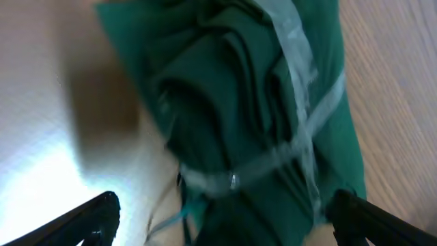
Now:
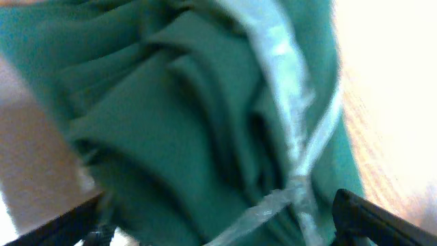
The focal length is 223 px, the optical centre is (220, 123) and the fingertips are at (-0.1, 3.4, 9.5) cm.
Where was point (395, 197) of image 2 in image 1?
[403, 190]
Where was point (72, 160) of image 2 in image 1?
[137, 112]
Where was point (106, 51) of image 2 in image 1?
[173, 32]
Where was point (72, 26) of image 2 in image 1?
[151, 16]
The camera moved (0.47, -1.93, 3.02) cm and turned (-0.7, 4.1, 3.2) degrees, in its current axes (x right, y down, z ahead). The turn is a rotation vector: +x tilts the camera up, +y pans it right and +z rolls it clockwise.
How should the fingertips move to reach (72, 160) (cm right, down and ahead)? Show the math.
Match in image 1: (137, 112)
Lens distortion: small
With the camera's turn undone = (137, 112) rotated by (0.7, -4.1, -3.2) degrees = (118, 114)
Shift in x = 118 - 72 = 46 px
Pixels from centre = 118 - 220 = -102 px
Depth = (focal length × move right - pixels from centre × move ahead) / shift = (223 × 0.47 - (-102) × 3.02) / 46 = (104.81 - (-308.04)) / 46 = 412.85 / 46 = 9.0 cm
Right of the camera = (x - centre x) × depth / focal length = (72 - 220) × 9.0 / 223 = -6.0 cm
Down from the camera = (y - centre y) × depth / focal length = (160 - 123) × 9.0 / 223 = 1.5 cm
Offset = (right, down, depth) - fingertips = (-6.0, 1.5, 9.0) - (-0.1, 3.4, 9.5) = (-5.9, -1.9, -0.5) cm
If I closed now, would that point be between the fingertips? no
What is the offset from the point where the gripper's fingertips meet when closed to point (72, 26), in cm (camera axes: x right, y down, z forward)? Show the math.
Match in image 1: (151, 16)
Lens distortion: small
With the camera's turn undone = (151, 16) rotated by (0.7, -4.1, -3.2) degrees = (126, 14)
Shift in x = 126 - 72 = 54 px
Pixels from centre = 126 - 220 = -94 px
Depth = (focal length × move right - pixels from centre × move ahead) / shift = (223 × 0.47 - (-94) × 3.02) / 54 = (104.81 - (-283.88)) / 54 = 388.69 / 54 = 7.2 cm
Right of the camera = (x - centre x) × depth / focal length = (72 - 220) × 7.2 / 223 = -4.8 cm
Down from the camera = (y - centre y) × depth / focal length = (26 - 123) × 7.2 / 223 = -3.1 cm
Offset = (right, down, depth) - fingertips = (-4.8, -3.1, 7.2) - (-0.1, 3.4, 9.5) = (-4.7, -6.5, -2.3) cm
If I closed now, would that point be between the fingertips? no
